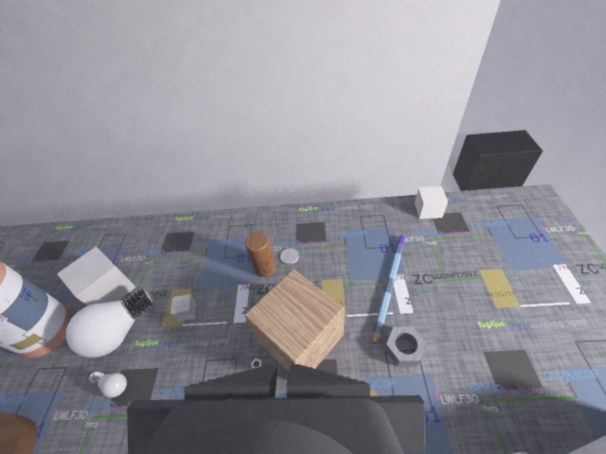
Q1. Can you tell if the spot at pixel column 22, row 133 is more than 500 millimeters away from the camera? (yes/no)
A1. yes

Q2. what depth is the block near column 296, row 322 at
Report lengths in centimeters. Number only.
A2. 27.5

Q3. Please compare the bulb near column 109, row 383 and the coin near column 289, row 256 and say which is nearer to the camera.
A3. bulb

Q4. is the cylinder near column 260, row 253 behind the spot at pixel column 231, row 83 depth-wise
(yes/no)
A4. no

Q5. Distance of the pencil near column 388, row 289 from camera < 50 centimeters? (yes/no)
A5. yes

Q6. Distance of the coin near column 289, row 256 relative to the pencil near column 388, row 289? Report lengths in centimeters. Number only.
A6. 12.5

